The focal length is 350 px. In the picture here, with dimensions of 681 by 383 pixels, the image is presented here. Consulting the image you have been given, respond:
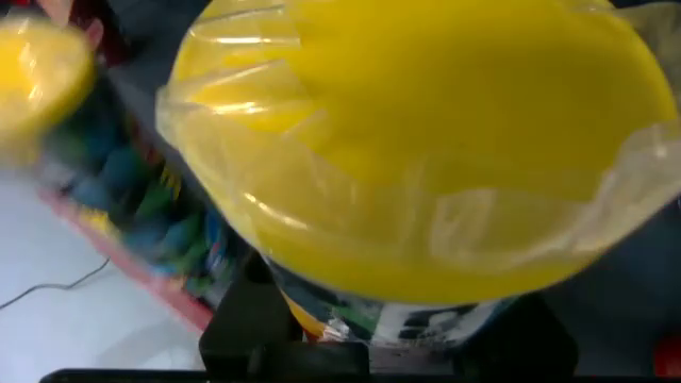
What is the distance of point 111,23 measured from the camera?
42.7 cm

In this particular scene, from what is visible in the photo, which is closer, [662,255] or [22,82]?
[22,82]

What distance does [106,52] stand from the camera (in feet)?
1.45

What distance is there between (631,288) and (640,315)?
0.069 feet

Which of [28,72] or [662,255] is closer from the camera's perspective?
[28,72]

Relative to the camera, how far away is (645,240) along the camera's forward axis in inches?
12.27

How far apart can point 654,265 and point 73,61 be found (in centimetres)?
41.8

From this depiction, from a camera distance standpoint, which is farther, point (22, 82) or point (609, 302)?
point (609, 302)

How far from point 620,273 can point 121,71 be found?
60.2cm

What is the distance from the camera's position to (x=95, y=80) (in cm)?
14.1

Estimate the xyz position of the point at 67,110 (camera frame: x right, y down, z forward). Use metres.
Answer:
(-0.101, -0.031, 0.130)

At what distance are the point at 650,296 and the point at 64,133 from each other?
0.40 metres

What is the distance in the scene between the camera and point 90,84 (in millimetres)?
138

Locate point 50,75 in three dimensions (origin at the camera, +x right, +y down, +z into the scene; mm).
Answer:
(-107, -43, 130)

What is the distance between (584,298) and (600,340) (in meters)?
0.03

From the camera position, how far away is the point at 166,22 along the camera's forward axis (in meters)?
0.52

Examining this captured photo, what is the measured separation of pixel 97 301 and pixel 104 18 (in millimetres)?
448

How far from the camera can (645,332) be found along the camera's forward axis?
27.1 cm

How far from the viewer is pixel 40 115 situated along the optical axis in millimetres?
123

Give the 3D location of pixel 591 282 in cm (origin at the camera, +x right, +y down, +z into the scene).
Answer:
(20.8, 7.4, 29.3)

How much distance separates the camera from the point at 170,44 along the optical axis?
1.621ft
